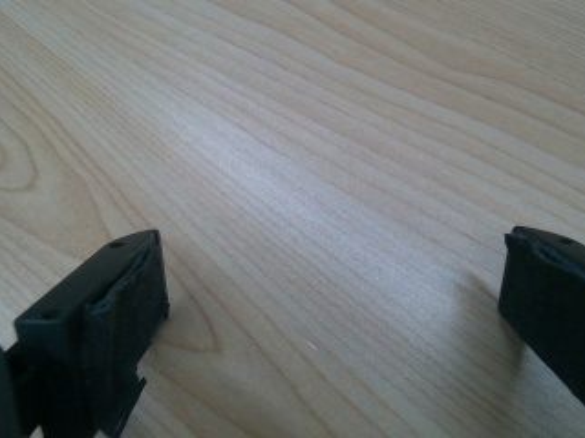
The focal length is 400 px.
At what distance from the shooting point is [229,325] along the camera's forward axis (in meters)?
0.096

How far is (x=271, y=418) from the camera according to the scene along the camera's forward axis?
86 millimetres

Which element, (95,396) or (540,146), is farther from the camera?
(540,146)

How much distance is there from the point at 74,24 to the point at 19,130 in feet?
0.174

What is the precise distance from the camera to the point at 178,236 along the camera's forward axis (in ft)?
0.354

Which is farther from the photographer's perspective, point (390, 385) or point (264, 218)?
point (264, 218)

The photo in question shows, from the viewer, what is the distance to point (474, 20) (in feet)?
0.502

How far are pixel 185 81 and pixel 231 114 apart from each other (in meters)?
0.023

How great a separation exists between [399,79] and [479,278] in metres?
0.074

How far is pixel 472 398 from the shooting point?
0.089 meters

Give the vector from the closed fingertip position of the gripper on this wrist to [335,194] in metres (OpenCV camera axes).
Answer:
(0.002, -0.016, 0.002)

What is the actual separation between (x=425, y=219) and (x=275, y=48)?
8.3 cm

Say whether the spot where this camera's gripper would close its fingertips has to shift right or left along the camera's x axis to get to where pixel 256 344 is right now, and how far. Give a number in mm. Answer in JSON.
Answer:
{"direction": "left", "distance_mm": 19}

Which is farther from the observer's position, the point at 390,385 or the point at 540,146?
the point at 540,146

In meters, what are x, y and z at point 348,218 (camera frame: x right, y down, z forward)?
(0.016, 0.000, 0.111)

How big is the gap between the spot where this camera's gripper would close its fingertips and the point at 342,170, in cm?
2.4

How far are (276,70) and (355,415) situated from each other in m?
0.111

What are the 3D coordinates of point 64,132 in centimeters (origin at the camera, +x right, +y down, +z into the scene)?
(-7.2, -2.8, 12.6)

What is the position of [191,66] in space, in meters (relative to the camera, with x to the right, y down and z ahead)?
(-0.036, -0.054, 0.140)

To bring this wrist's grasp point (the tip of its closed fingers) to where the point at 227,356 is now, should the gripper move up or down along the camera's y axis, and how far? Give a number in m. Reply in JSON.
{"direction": "down", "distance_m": 0.024}

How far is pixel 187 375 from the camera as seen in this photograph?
9.1 centimetres

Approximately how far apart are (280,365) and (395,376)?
0.088 feet

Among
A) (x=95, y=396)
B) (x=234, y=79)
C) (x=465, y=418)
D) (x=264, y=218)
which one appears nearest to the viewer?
(x=95, y=396)

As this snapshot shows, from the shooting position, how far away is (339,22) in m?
0.152

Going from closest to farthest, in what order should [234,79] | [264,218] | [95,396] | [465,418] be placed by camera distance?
[95,396] < [465,418] < [264,218] < [234,79]

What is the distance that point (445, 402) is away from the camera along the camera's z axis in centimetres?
8.8

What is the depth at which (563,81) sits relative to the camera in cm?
13.7
